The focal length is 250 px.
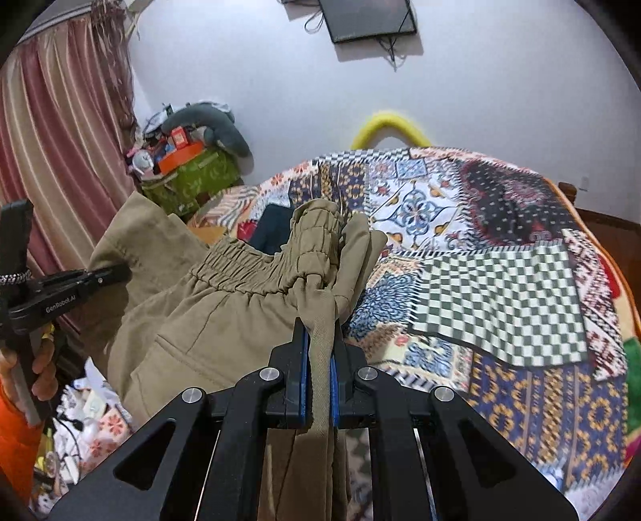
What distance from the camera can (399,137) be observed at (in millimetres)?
1094

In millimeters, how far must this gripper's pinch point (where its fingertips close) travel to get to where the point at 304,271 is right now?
35

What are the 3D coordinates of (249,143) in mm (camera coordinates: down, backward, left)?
(-787, -1421, 409)

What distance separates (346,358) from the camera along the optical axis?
8.7 centimetres

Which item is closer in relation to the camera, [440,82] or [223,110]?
[440,82]

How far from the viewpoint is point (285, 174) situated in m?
0.608

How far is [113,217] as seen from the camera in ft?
3.981

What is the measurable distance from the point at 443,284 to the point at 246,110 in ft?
4.829

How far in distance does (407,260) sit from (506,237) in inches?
7.41

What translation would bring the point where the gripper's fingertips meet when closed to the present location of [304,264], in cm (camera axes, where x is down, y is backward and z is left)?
(-3.7, -1.1, 0.6)

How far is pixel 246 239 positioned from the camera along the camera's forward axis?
1.636 feet

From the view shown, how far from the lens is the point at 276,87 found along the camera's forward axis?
1104 mm

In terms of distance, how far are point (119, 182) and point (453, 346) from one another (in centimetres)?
193.9

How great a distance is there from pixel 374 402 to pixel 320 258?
0.088 m

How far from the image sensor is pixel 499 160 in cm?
43.1

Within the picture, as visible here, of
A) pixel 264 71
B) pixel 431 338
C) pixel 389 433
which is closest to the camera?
pixel 389 433

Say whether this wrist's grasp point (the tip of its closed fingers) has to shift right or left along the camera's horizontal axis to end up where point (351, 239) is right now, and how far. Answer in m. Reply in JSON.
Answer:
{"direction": "right", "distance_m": 0.022}

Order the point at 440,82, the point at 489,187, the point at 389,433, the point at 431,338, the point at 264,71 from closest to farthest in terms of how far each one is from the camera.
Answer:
the point at 389,433 < the point at 431,338 < the point at 489,187 < the point at 440,82 < the point at 264,71

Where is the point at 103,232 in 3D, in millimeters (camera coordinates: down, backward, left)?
(-213, -1139, 1332)

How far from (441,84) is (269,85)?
0.908 m

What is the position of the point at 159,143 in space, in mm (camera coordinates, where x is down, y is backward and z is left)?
(-840, -1301, 1056)

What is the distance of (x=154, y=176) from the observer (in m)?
1.237

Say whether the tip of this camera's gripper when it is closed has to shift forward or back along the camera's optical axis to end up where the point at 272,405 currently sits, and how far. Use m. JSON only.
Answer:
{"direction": "back", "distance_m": 0.064}

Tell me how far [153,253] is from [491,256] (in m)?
0.462

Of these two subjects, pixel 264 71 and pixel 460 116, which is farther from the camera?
pixel 264 71

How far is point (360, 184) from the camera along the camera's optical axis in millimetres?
511

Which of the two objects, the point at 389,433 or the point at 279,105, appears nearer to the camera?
the point at 389,433
